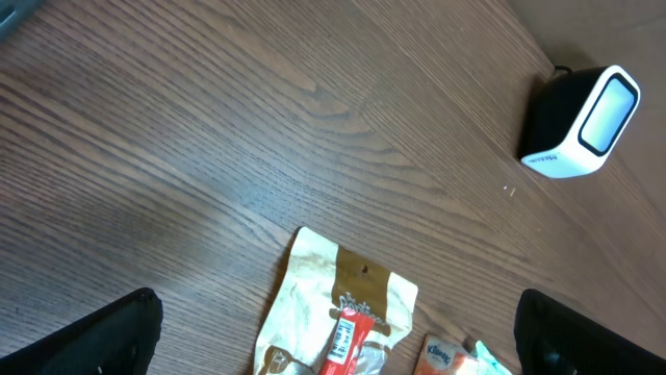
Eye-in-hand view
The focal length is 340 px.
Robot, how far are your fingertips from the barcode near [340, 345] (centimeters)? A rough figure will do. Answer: It measures 20 cm.
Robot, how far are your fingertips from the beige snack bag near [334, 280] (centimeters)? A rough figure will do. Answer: It measures 20 cm.
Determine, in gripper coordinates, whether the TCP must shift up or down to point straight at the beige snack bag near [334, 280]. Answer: Move down.
